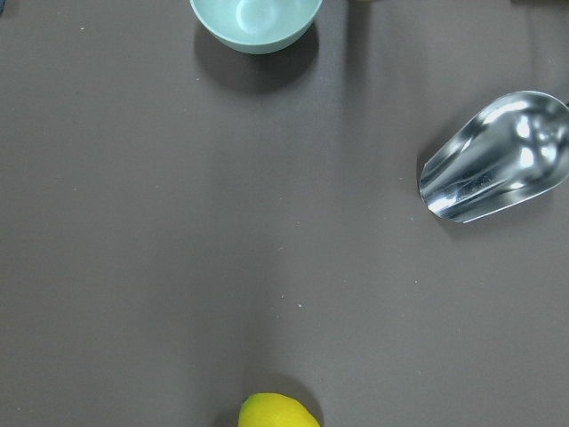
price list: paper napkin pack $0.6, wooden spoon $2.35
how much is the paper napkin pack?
the paper napkin pack is $0.6.
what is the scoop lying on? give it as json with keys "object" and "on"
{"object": "scoop", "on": "grey surface"}
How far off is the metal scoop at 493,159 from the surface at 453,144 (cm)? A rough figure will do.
4 cm
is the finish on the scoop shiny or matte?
shiny, with bright reflections
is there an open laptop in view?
no, there isn't
